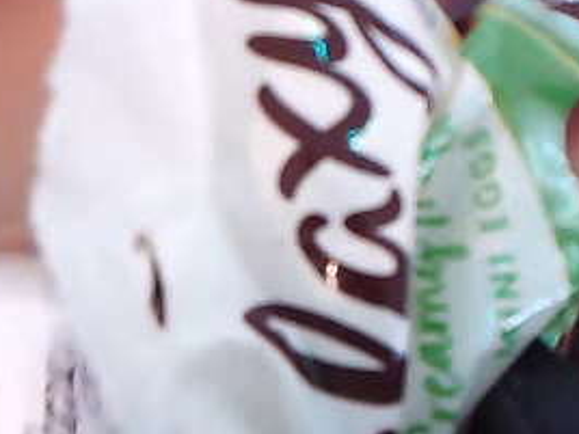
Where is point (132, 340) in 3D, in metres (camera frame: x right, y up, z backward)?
(-0.011, -0.009, -0.073)

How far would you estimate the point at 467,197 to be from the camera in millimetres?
93

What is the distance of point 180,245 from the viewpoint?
73 mm

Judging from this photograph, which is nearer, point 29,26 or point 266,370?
point 266,370

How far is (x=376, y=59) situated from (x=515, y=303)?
2.8 centimetres

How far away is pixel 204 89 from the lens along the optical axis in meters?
0.076

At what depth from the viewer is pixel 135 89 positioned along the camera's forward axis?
0.076 metres

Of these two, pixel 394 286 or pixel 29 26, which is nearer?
pixel 394 286

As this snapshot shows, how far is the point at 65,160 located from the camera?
76 mm

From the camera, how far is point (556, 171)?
0.096m

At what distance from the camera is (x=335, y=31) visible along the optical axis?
3.14 inches

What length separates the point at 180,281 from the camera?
73 millimetres

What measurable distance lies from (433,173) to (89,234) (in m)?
0.033

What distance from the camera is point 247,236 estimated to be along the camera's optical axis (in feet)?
0.243

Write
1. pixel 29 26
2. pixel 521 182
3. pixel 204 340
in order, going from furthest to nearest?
pixel 29 26 → pixel 521 182 → pixel 204 340

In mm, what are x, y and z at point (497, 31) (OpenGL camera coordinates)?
(22, 20, -101)

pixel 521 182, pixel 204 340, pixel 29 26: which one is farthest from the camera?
pixel 29 26

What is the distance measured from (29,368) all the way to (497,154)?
28.4 centimetres

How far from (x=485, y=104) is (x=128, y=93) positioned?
0.123 ft

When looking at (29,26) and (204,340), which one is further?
(29,26)

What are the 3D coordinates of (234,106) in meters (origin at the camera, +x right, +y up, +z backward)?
(-0.004, 0.009, -0.075)
